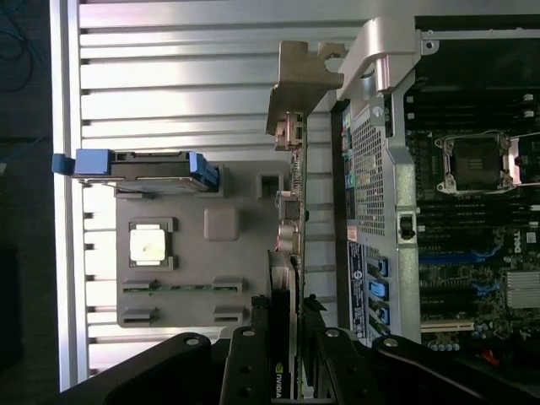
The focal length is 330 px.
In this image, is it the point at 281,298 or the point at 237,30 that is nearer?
the point at 281,298

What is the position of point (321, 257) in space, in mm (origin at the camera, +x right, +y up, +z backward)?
(66, -66, -426)

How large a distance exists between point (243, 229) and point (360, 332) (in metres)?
0.192

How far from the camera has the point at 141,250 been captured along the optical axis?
0.401 meters

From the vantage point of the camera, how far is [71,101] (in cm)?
42.6

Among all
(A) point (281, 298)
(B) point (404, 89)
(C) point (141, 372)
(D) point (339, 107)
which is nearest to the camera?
(C) point (141, 372)

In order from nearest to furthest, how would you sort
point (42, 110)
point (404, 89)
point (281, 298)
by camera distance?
1. point (281, 298)
2. point (404, 89)
3. point (42, 110)

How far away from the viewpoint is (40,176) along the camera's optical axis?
1296 mm

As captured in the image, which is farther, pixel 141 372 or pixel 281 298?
pixel 281 298

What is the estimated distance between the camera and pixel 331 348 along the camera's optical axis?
0.320ft

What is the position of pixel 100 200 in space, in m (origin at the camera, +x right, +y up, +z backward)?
(-0.216, 0.008, -0.424)

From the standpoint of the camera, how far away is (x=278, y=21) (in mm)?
431

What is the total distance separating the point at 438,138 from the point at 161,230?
0.360 metres

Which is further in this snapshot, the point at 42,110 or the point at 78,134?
the point at 42,110

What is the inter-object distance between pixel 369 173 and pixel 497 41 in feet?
0.484

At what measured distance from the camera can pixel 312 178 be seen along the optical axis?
16.87 inches

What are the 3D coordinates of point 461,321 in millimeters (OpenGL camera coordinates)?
(234, -140, -401)

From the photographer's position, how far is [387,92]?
0.902ft

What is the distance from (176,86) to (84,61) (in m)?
0.127

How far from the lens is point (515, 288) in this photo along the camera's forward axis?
40.6 centimetres

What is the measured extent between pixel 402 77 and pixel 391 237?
0.425 ft

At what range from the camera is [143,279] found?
411mm

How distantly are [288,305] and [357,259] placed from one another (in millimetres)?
293
